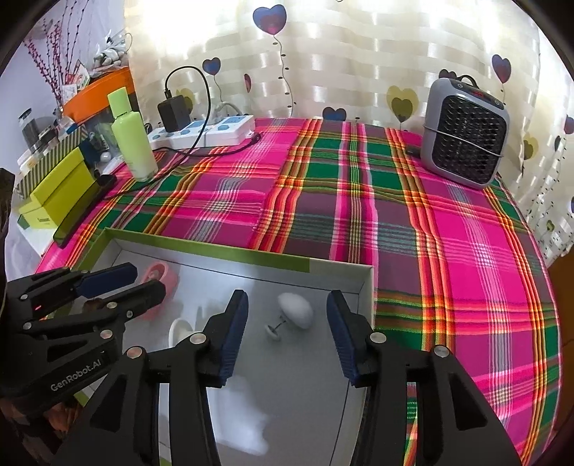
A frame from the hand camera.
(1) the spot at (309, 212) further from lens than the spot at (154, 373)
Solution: yes
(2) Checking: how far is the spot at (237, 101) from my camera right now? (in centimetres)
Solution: 40.6
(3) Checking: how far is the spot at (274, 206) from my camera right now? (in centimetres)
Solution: 20.9
